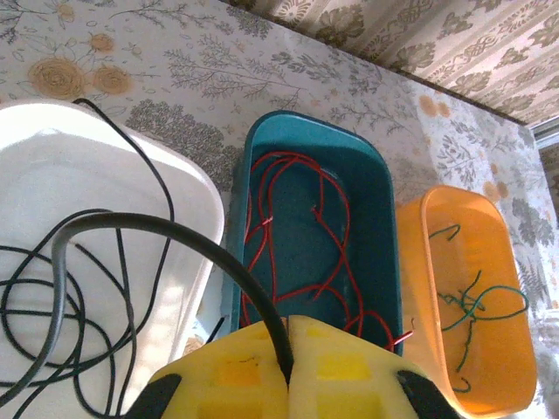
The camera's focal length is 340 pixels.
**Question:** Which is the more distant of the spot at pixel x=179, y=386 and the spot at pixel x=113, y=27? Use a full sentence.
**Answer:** Between the spot at pixel x=179, y=386 and the spot at pixel x=113, y=27, the greater distance from the camera belongs to the spot at pixel x=113, y=27.

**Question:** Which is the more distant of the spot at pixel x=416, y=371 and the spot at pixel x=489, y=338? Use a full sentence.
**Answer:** Between the spot at pixel x=416, y=371 and the spot at pixel x=489, y=338, the greater distance from the camera belongs to the spot at pixel x=489, y=338.

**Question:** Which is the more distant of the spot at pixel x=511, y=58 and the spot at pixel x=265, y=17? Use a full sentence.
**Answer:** Between the spot at pixel x=511, y=58 and the spot at pixel x=265, y=17, the greater distance from the camera belongs to the spot at pixel x=511, y=58.

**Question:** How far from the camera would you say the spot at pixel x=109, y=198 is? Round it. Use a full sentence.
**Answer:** The distance between the lens and the spot at pixel x=109, y=198 is 28 centimeters.

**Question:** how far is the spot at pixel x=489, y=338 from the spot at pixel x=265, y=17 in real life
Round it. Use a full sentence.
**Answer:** A string stretched from the spot at pixel x=265, y=17 to the spot at pixel x=489, y=338 would measure 50 centimeters.

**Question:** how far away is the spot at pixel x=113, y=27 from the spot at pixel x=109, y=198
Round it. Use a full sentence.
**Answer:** distance from the spot at pixel x=109, y=198 to the spot at pixel x=113, y=27 is roughly 17 centimeters

